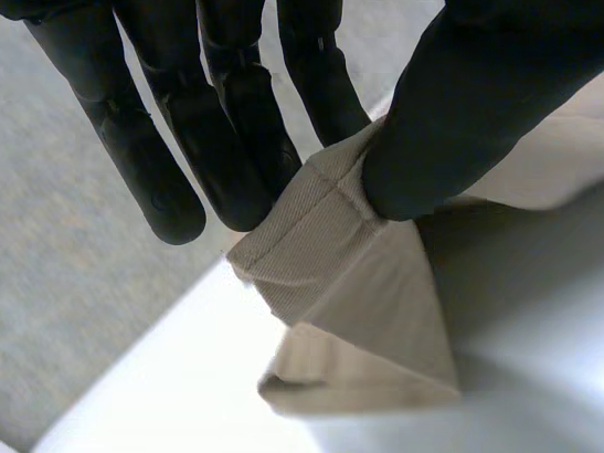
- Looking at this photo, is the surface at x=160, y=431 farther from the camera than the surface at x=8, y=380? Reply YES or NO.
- NO
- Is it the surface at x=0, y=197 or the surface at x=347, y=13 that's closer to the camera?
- the surface at x=0, y=197
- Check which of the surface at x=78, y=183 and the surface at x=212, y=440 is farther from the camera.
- the surface at x=78, y=183
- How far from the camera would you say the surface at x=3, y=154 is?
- 0.576 metres
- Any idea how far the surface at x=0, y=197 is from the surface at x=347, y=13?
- 0.598 metres
